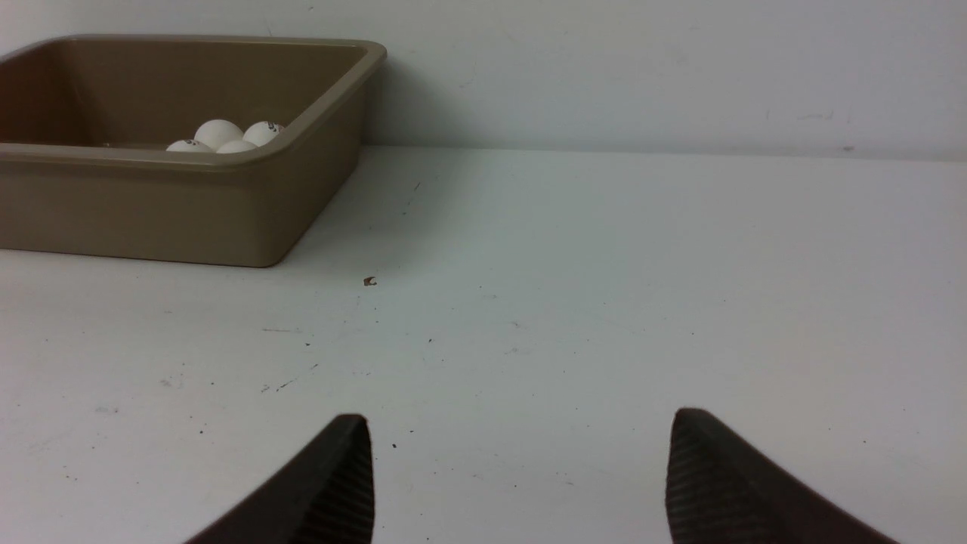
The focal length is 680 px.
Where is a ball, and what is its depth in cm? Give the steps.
Position in the image: (220, 131)
Edge pixels: (198, 140), (235, 125)
Span in pixels = sqrt((235 - 198)^2 + (140 - 125)^2) = 40 px
Real span: about 3.1 cm
Depth = focal length * real span / span in pixels = 680 * 3.1 / 40 = 52.7 cm
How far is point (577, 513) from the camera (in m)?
0.285
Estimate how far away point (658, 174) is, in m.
0.545
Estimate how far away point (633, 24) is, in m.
0.528
